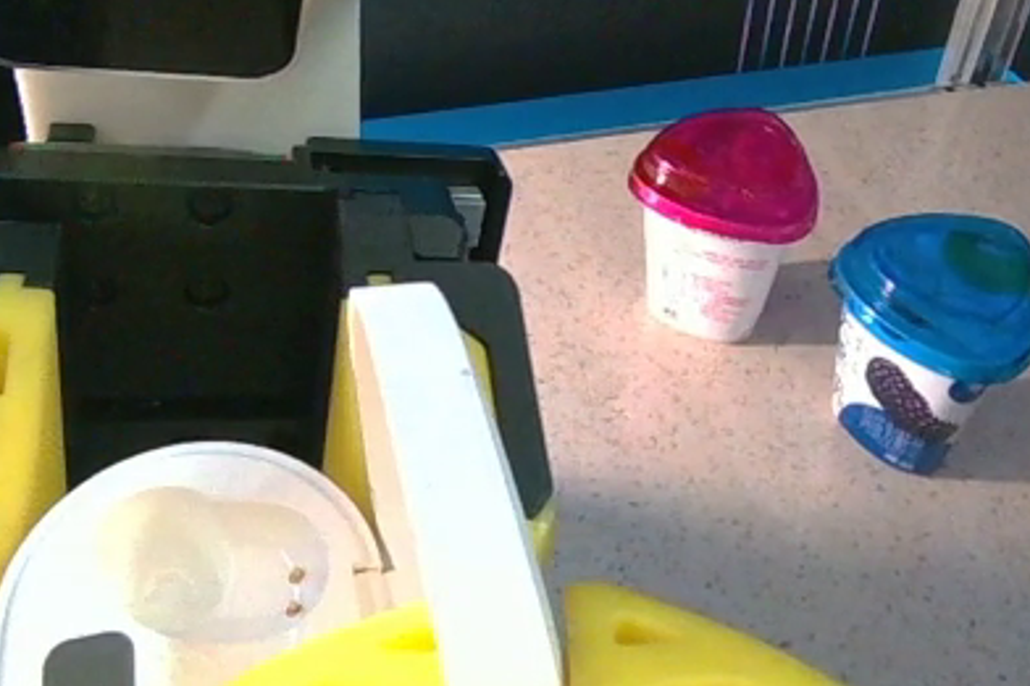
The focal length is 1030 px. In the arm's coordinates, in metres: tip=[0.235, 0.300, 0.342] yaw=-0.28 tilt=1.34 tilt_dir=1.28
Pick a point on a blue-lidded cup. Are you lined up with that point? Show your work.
Blue-lidded cup: pixel (941, 290)
Spot straight below the gripper: (531, 642)
Error right in the picture ≈ 0.202 m
Error up in the picture ≈ 0.309 m
Picture right, in the arm's axes = (cos(yaw), sin(yaw)) = (cos(-0.28), sin(-0.28)) = (0.961, -0.276)
Picture up, in the arm's axes = (-sin(yaw), cos(yaw)) = (0.276, 0.961)
Move = error right × picture right + error up × picture up = 0.202 × (0.961, -0.276) + 0.309 × (0.276, 0.961) = (0.279, 0.241) m
New position = tip + move = (0.235, 0.300) + (0.279, 0.241) = (0.514, 0.541) m
Distance to move = √(0.279² + 0.241²) = 0.369 m
Lined up (within 0.02 m)? 0.369 ≥ 0.02, so no
